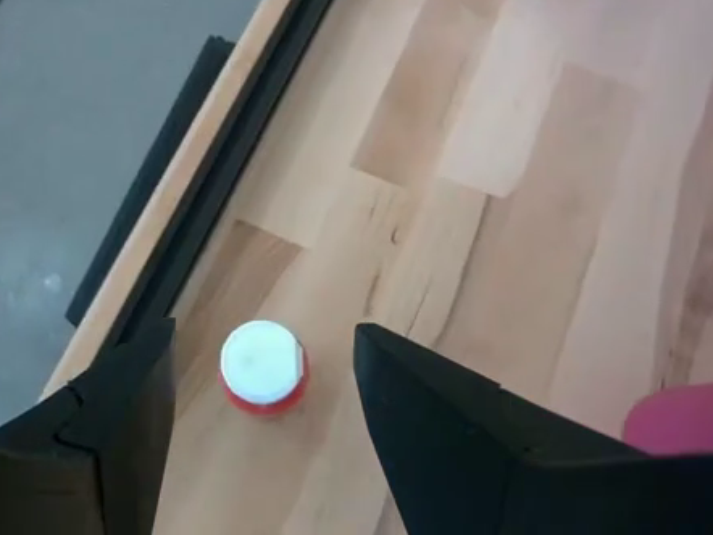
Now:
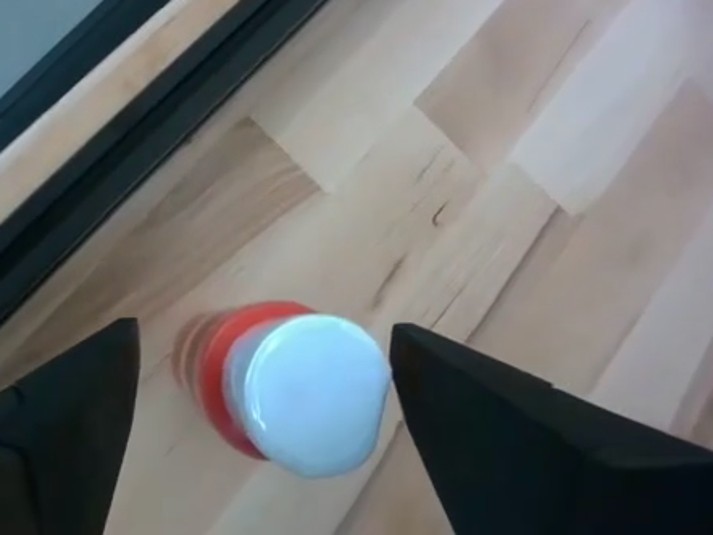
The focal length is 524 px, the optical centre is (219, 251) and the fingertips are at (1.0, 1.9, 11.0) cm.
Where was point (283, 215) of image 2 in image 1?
[282, 274]
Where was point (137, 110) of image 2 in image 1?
[167, 238]
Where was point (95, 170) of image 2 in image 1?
[151, 286]
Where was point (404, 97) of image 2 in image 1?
[342, 163]
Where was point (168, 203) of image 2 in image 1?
[203, 293]
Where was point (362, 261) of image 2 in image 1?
[348, 286]
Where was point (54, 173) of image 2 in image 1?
[126, 298]
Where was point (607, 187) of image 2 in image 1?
[526, 165]
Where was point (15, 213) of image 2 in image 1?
[111, 330]
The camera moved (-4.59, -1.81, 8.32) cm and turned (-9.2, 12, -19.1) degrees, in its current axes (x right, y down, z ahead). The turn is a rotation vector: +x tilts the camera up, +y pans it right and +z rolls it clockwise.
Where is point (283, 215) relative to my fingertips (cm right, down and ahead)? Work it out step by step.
In image 1: (282, 274)
Lens distortion: small
Without the rotation = (282, 274) rotated by (9.2, -12, 19.1) degrees = (177, 192)
Shift in x = 177 − 283 = -106 px
Pixels from centre = 177 − 219 = -42 px
Depth = (focal length × move right − pixels from centre × move ahead) / shift = (524 × (-4.59) − (-42) × 8.32) / (-106) = (-2405.16 − (-349.44)) / (-106) = -2055.72 / (-106) = 19.4 cm
Right of the camera = (x − centre x) × depth / focal length = (283 − 219) × 19.4 / 524 = 2.4 cm
Down from the camera = (y − centre y) × depth / focal length = (215 − 251) × 19.4 / 524 = -1.3 cm
Offset = (right, down, depth) − fingertips = (2.4, -1.3, 19.4) − (1.0, 1.9, 11.0) = (1.4, -3.2, 8.4) cm
Between the fingers? no
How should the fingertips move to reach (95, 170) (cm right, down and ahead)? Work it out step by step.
In image 1: (151, 286)
Lens distortion: small
Without the rotation = (151, 286) rotated by (9.2, -12, 19.1) degrees = (42, 158)
Shift in x = 42 − 95 = -53 px
Pixels from centre = 42 − 219 = -177 px
Depth = (focal length × move right − pixels from centre × move ahead) / shift = (524 × (-4.59) − (-177) × 8.32) / (-53) = (-2405.16 − (-1472.64)) / (-53) = -932.52 / (-53) = 17.6 cm
Right of the camera = (x − centre x) × depth / focal length = (95 − 219) × 17.6 / 524 = -4.2 cm
Down from the camera = (y − centre y) × depth / focal length = (170 − 251) × 17.6 / 524 = -2.7 cm
Offset = (right, down, depth) − fingertips = (-4.2, -2.7, 17.6) − (1.0, 1.9, 11.0) = (-5.2, -4.6, 6.6) cm
Between the fingers? no
